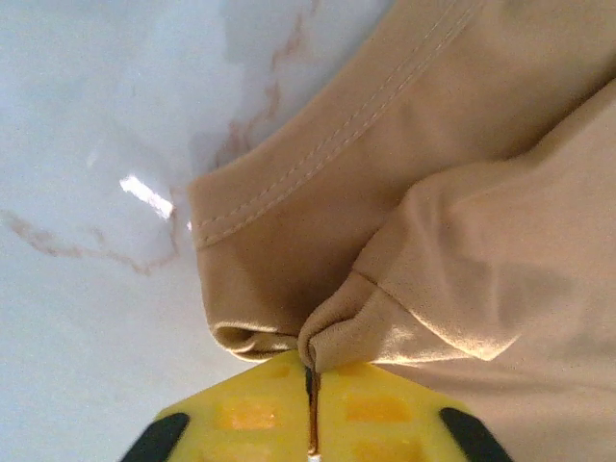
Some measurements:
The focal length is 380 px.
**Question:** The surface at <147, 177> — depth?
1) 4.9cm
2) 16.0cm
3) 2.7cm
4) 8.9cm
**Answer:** 4

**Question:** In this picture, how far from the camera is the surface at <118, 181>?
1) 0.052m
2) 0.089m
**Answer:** 2

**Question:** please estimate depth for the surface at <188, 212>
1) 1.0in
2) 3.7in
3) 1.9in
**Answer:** 2

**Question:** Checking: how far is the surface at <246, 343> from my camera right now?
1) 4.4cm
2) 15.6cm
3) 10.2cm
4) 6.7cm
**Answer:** 3

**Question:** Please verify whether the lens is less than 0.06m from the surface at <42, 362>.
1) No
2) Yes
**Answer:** 1

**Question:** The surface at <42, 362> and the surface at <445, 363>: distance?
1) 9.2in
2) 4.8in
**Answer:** 2

